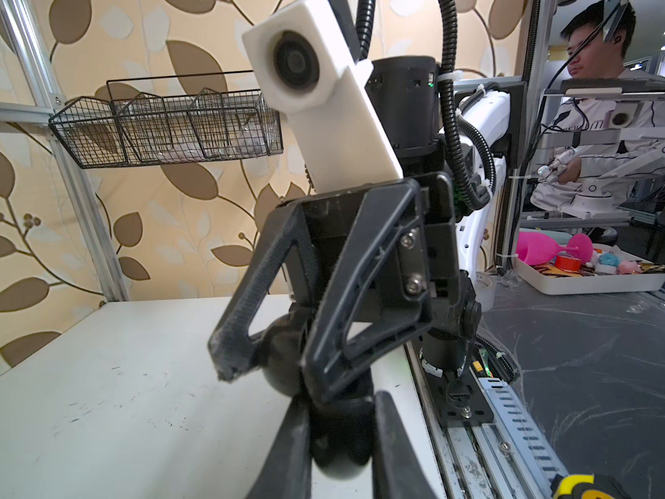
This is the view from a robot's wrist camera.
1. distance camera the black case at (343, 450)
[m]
0.079 m
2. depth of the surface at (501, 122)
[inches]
15.3 in
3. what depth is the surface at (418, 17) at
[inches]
22.0 in
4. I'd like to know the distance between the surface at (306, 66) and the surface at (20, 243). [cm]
76.1 cm
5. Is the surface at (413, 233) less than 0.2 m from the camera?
yep
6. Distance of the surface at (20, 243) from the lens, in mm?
575 mm
